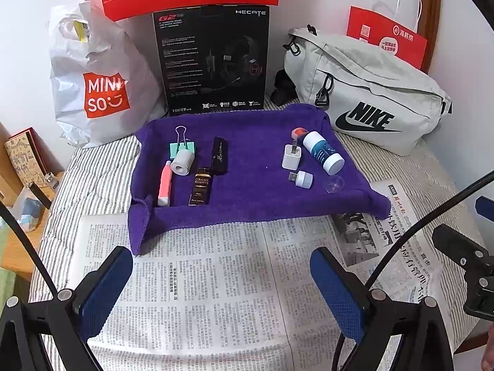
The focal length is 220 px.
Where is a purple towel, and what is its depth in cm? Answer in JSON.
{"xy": [255, 191], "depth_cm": 30.8}
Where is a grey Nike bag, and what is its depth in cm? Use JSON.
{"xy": [382, 101], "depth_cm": 30.4}
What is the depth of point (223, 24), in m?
0.31
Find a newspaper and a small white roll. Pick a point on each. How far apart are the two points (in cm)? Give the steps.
Newspaper: at (221, 312), depth ≈ 20.9 cm
Small white roll: at (181, 167), depth ≈ 32.0 cm
Gap across the image ≈ 17.7 cm
Depth gap = 32.0 − 20.9 = 11.1 cm
Distance = √(gap across the image² + depth gap²) = √(17.7² + 11.1²) = 20.9 cm
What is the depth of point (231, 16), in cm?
29.6
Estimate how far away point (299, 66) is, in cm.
38.5
